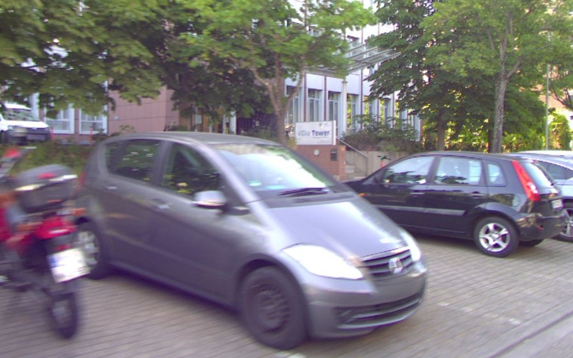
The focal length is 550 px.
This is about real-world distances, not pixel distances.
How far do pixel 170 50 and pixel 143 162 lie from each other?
10.9m

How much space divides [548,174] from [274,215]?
5846 millimetres

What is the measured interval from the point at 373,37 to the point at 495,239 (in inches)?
814

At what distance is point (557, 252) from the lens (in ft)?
29.2

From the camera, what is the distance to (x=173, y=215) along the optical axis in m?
4.87

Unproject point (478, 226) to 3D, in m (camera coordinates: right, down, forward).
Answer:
(2.81, 0.67, 8.76)

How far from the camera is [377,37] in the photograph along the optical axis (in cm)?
2781

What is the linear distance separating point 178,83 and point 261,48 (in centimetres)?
310

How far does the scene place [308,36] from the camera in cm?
1176

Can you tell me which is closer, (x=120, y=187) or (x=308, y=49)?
(x=120, y=187)

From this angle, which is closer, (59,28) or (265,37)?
(59,28)

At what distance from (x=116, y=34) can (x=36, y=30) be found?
9.15 ft

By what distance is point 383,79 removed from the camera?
2721 centimetres

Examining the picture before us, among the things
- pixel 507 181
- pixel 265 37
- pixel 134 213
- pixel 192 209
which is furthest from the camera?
pixel 265 37

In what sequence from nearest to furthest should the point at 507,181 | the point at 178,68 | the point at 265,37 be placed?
the point at 507,181
the point at 265,37
the point at 178,68

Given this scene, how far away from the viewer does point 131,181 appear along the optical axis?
213 inches

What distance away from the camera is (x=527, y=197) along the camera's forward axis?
8.27 meters

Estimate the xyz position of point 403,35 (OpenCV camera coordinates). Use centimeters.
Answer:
(542, -657, 2692)

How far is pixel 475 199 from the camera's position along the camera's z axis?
8571 mm

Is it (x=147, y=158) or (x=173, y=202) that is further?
(x=147, y=158)

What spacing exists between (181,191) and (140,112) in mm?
22069

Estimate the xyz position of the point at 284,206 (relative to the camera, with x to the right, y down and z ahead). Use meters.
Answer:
(-0.03, 0.21, 4.40)

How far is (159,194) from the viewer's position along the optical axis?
5.01 m
